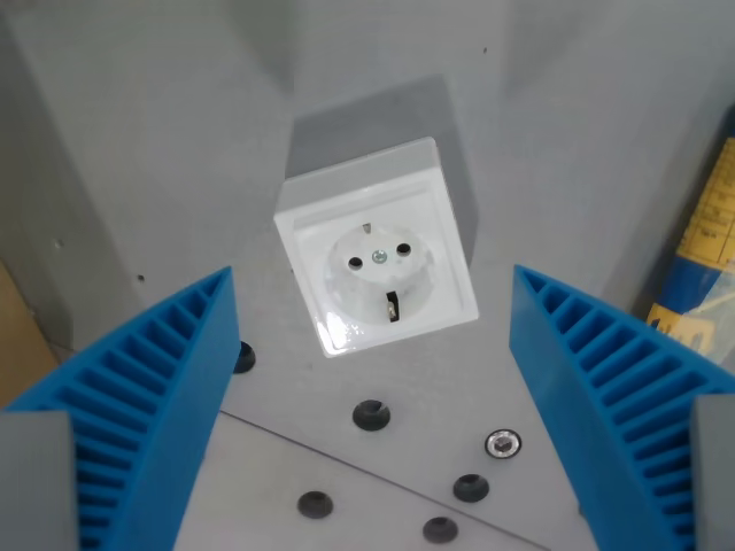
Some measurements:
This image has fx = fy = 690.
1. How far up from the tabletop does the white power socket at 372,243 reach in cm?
4.9 centimetres
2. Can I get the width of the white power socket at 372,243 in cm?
6.1 centimetres
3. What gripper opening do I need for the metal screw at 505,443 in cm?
1.7 centimetres
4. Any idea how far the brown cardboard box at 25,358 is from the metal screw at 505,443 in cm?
22.0 centimetres
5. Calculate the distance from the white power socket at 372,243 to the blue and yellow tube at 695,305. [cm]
13.0 centimetres
